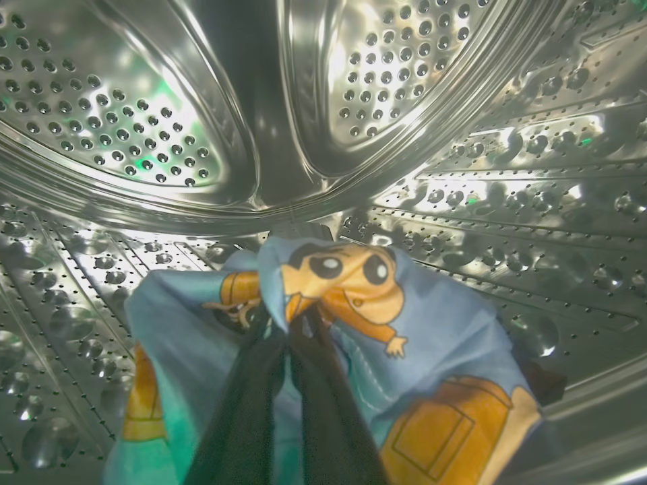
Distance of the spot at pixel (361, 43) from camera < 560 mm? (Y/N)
Y

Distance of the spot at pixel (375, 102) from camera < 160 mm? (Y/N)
N

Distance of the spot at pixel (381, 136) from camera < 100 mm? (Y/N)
N

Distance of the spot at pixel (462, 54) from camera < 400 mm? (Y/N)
Y

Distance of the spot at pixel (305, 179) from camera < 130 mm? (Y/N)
N

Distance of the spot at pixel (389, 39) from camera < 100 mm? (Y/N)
N

